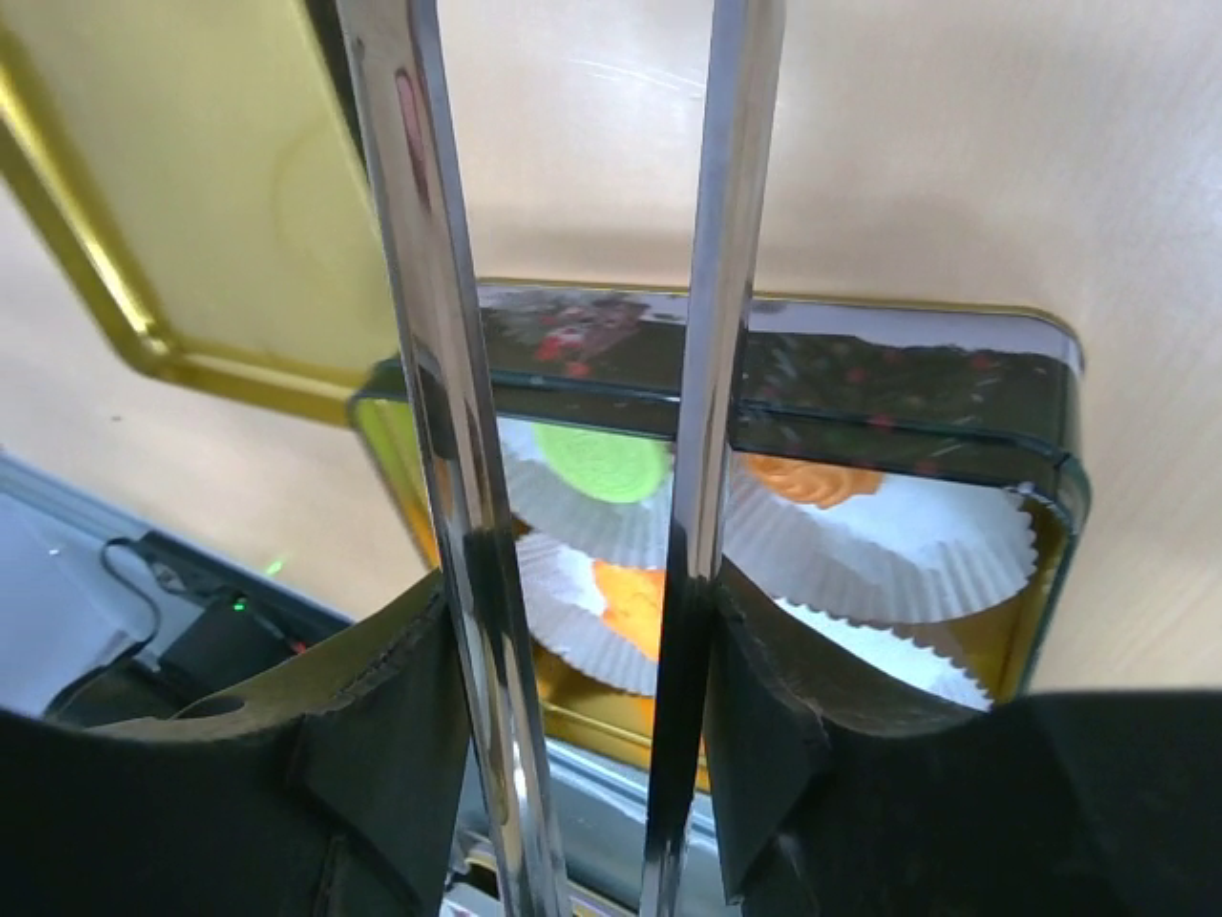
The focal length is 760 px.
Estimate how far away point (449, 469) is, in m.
0.095
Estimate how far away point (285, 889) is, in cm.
6.3
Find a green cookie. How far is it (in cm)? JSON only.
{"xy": [608, 467], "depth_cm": 22.9}
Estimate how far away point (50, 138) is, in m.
0.265
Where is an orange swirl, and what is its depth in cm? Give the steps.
Position in the image: (804, 482)
Opposite edges: (754, 476), (871, 493)
Span in the image = √((871 − 754)² + (493 − 476)²) = 118 px
Real span ≈ 3.0 cm
Distance = focal length × real span / span in the image = 760 × 3.0 / 118 = 19.3 cm
